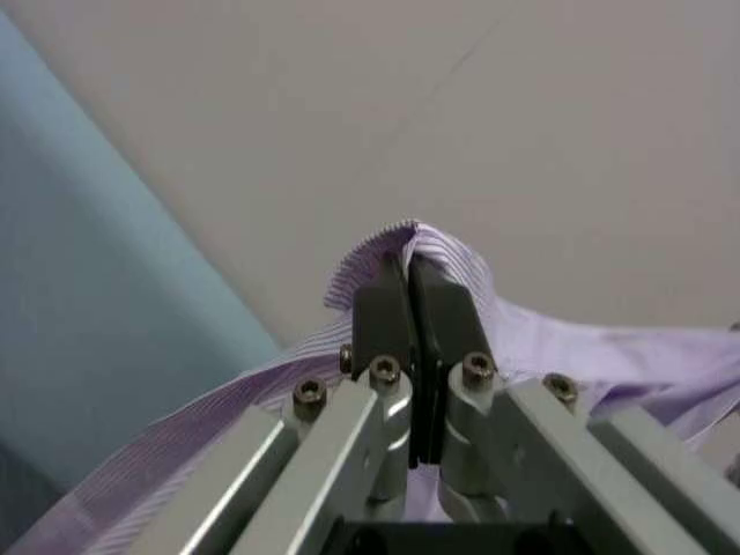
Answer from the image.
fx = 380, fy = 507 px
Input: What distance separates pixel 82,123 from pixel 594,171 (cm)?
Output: 92.2
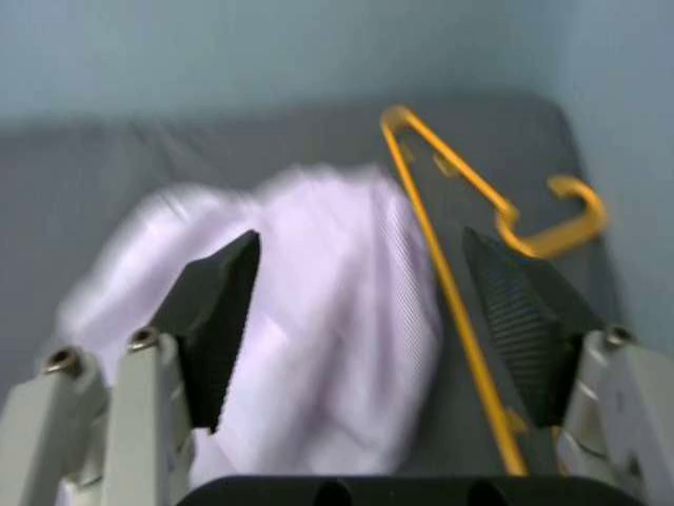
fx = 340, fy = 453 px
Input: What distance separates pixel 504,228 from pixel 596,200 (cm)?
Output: 11.7
